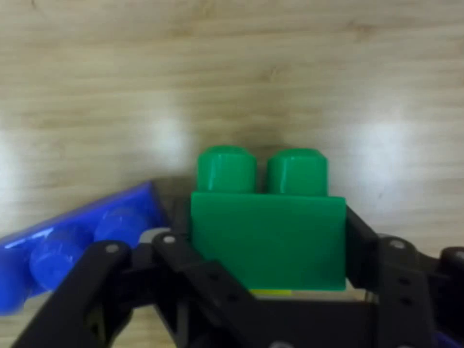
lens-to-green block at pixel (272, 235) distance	14.1 centimetres
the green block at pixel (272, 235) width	6.3 centimetres
